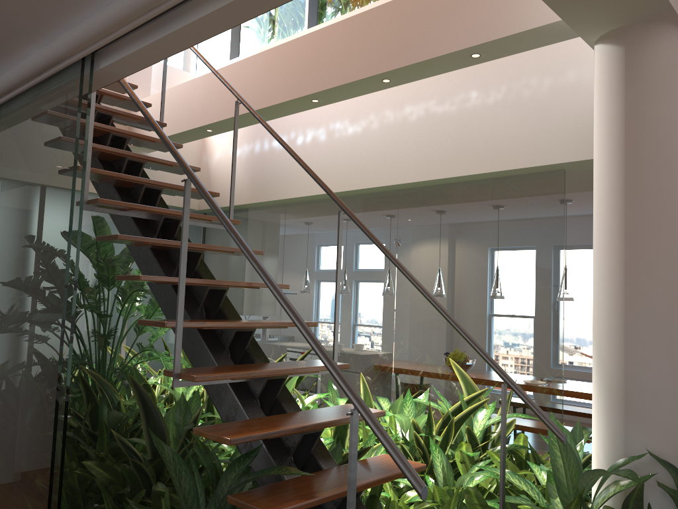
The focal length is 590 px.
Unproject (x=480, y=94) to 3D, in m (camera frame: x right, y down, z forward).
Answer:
(0.88, -1.00, 3.67)

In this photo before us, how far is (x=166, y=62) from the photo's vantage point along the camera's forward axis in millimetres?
3766

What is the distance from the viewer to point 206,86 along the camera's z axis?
14.4 feet

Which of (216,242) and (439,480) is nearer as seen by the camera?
(439,480)

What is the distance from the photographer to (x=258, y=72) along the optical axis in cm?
397

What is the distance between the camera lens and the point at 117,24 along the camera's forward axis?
6.00 feet

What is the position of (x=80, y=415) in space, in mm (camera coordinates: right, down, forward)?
(-1532, 955, 3479)

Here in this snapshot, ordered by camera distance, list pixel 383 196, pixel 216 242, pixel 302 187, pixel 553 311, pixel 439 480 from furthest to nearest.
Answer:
pixel 216 242
pixel 302 187
pixel 383 196
pixel 553 311
pixel 439 480

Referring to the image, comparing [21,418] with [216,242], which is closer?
[21,418]

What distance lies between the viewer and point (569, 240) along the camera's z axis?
798 cm

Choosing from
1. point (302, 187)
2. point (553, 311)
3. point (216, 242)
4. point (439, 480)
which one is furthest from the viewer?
point (216, 242)

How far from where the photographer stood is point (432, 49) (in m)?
3.01

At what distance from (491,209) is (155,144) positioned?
2.09 metres

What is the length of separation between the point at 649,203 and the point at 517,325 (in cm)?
145

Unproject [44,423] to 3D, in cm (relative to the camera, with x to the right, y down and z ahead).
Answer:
(-105, 60, 209)

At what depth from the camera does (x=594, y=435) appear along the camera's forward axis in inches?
91.3

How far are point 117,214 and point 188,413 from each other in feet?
3.36

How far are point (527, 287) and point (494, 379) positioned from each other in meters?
0.60

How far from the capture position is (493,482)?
252cm

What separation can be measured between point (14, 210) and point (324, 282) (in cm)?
254

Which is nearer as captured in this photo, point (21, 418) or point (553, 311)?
point (21, 418)

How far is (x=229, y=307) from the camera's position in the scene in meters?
2.62

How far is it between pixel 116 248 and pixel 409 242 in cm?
265
